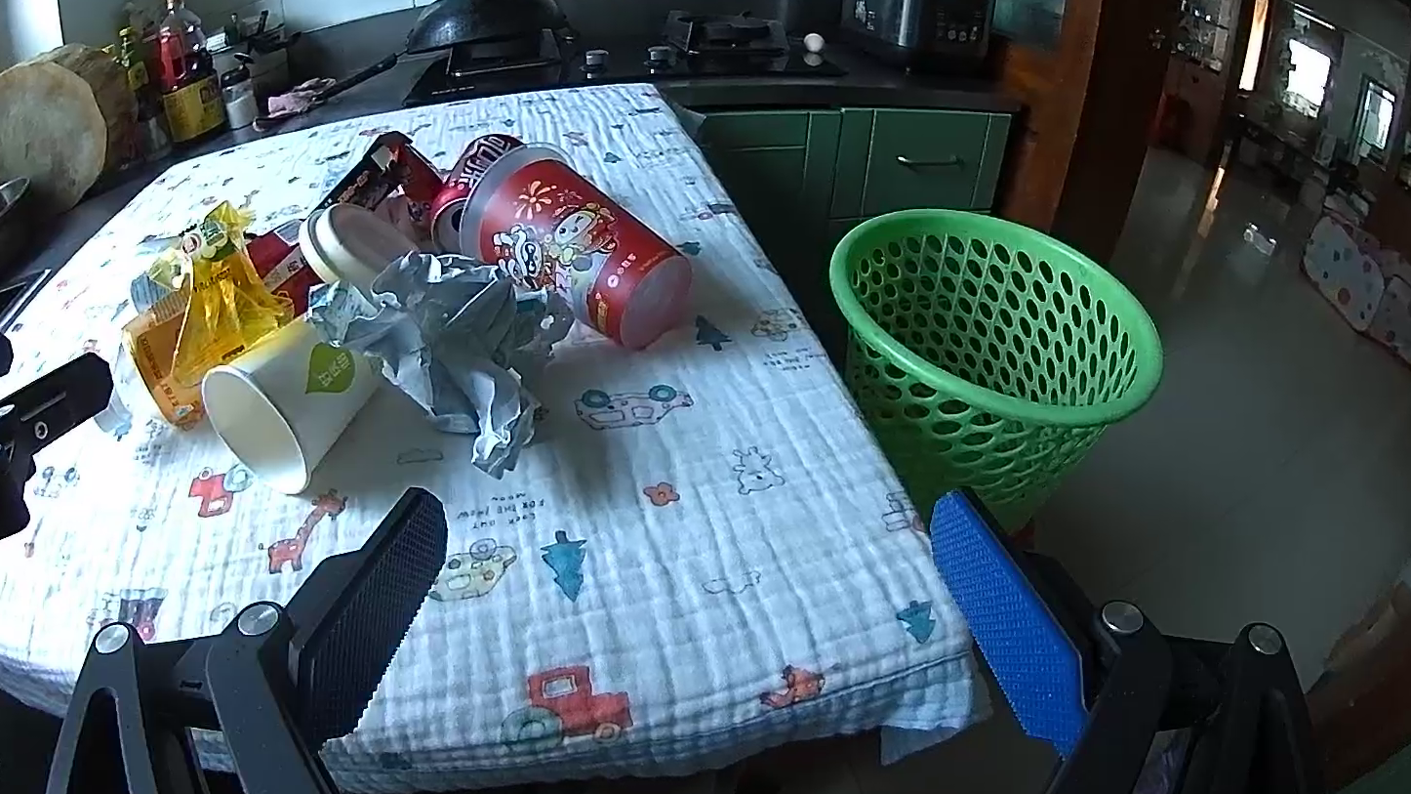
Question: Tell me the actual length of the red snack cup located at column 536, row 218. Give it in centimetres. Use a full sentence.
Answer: Based on the photo, the length of the red snack cup located at column 536, row 218 is estimated at 13.6 centimeters.

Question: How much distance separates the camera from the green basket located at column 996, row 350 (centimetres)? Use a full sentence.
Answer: From the lens, the green basket located at column 996, row 350 is about 53.9 centimeters away.

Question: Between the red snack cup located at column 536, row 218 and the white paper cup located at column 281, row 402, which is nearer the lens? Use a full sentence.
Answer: Depth-wise, of the white paper cup located at column 281, row 402 and the red snack cup located at column 536, row 218, the nearer is the white paper cup.

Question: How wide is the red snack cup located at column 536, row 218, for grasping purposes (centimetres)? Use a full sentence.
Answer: The breadth of the red snack cup located at column 536, row 218 is about 5.5 centimeters.

